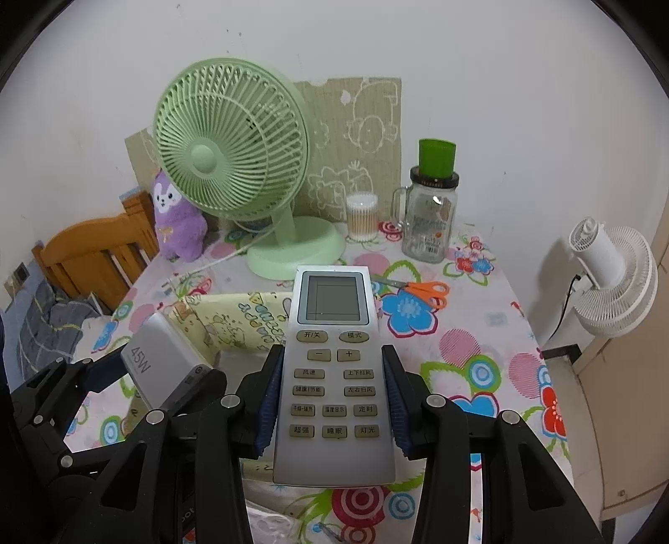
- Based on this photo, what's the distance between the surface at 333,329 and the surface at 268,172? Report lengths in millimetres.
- 198 mm.
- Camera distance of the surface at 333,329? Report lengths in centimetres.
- 11.9 cm.
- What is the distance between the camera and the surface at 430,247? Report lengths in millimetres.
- 366 mm.
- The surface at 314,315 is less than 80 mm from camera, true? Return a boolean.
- False
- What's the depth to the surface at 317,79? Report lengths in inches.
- 13.1 in.
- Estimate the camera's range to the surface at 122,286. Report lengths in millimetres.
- 670 mm.
